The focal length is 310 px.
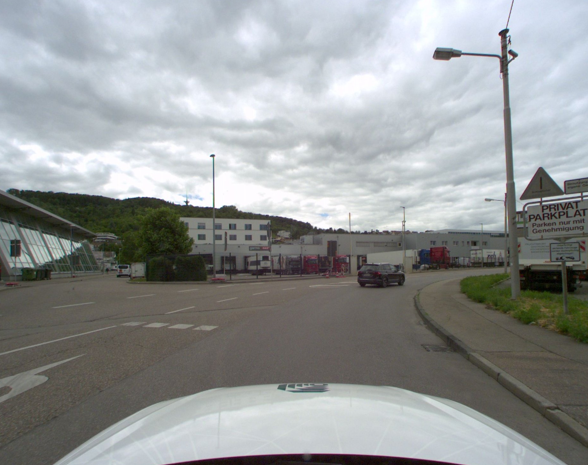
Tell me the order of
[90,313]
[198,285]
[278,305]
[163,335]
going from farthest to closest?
[198,285] → [278,305] → [90,313] → [163,335]

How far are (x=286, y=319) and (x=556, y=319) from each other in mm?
6200

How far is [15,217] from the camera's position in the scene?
40.7 m

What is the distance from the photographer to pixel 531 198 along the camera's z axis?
7574 mm

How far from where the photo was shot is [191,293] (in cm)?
1509

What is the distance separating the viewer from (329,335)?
679cm

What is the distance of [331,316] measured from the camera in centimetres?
909

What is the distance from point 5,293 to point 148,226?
64.5ft

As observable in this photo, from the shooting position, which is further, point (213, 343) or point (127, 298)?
point (127, 298)

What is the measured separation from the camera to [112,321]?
8371mm

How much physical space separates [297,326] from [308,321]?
706mm

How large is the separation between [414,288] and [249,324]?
14.5 metres

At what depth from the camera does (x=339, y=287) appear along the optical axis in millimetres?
19121

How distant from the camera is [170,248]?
36.9 metres

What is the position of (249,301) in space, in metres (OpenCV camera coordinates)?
(-1.80, 2.78, 12.30)

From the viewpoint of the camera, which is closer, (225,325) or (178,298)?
(225,325)

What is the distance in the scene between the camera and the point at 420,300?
1189 centimetres

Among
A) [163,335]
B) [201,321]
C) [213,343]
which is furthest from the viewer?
[201,321]

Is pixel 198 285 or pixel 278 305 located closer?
pixel 278 305

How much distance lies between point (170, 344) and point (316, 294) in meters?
10.2

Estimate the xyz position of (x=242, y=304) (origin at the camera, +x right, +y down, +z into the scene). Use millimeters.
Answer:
(-1977, 2731, 11691)

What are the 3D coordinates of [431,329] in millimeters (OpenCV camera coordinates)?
(3416, 2399, 7426)

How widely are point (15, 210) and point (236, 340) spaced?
4741 cm
